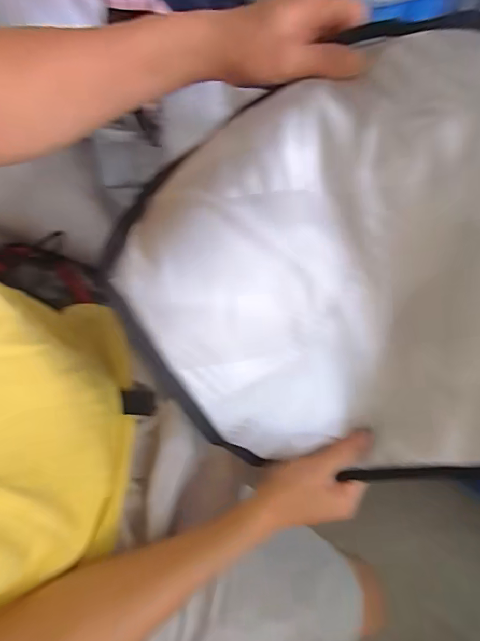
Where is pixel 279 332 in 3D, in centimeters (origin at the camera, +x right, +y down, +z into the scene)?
(3.4, 1.1, 32.6)

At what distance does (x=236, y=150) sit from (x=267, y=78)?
0.087m

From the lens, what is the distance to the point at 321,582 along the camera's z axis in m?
0.495

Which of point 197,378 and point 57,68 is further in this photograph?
point 57,68

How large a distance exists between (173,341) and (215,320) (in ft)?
0.111

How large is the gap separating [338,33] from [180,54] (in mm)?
133

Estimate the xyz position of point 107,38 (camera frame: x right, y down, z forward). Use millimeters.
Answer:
(-102, -225, 359)

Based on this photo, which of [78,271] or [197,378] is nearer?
[197,378]

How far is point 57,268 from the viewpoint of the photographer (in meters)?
0.684

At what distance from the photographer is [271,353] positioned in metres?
0.326

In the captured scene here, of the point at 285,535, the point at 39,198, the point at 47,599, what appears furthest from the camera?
the point at 39,198

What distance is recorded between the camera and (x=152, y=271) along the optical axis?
30.5cm

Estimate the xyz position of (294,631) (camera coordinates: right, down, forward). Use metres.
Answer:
(0.064, 0.349, 0.442)

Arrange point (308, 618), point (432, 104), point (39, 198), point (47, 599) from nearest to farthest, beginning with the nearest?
point (432, 104), point (47, 599), point (308, 618), point (39, 198)

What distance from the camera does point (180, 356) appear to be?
309 mm

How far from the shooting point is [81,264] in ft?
2.255

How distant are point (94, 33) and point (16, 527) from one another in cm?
38.0

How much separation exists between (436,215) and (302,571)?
45.0cm

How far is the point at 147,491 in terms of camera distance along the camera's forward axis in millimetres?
453

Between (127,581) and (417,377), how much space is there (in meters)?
0.313

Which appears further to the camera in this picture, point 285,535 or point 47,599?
point 285,535

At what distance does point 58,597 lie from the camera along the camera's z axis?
35.6cm

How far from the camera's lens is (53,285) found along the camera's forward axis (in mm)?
681
